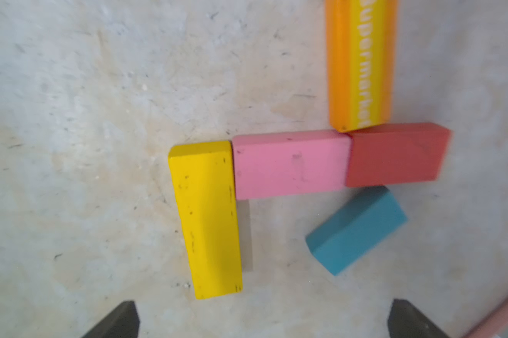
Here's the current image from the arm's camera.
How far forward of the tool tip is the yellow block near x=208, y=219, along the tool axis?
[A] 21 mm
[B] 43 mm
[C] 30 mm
B
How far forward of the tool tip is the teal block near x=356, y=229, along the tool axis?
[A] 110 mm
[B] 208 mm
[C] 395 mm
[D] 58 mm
D
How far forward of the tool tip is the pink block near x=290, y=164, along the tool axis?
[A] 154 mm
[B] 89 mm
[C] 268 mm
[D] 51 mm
D
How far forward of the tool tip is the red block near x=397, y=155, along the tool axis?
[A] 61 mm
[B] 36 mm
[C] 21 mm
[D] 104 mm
A
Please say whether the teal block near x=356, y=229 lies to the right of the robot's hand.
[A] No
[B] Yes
B
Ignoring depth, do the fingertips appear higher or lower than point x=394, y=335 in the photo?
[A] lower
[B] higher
B
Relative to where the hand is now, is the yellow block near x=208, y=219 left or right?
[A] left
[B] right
A
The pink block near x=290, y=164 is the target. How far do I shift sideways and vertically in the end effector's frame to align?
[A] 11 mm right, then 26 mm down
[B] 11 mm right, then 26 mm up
B
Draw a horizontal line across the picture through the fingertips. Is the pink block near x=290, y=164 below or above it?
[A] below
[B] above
B
